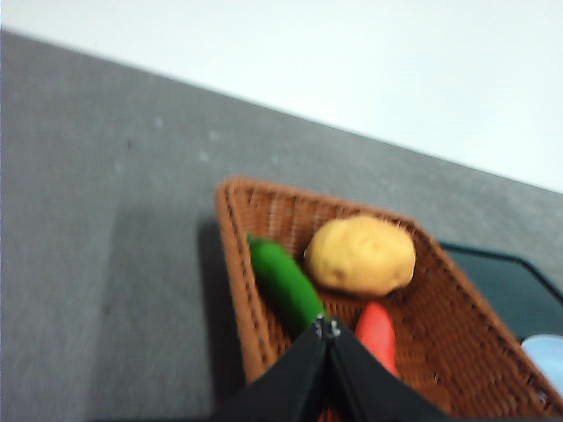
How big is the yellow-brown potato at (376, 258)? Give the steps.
Real size ≈ 8.5 cm
Edge pixels: (310, 242), (413, 267)
Apparent size = √((413 - 310)² + (267 - 242)²) = 106 px
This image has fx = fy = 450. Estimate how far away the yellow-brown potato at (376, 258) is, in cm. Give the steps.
Distance = focal length · real size / apparent size = 450 · 8.5 / 106 = 36.1 cm
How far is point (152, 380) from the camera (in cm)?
24.6
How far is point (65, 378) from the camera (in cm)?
22.8
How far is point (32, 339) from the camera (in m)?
0.238
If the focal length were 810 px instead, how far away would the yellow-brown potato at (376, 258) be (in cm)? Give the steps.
Distance = focal length · real size / apparent size = 810 · 8.5 / 106 = 65.0 cm
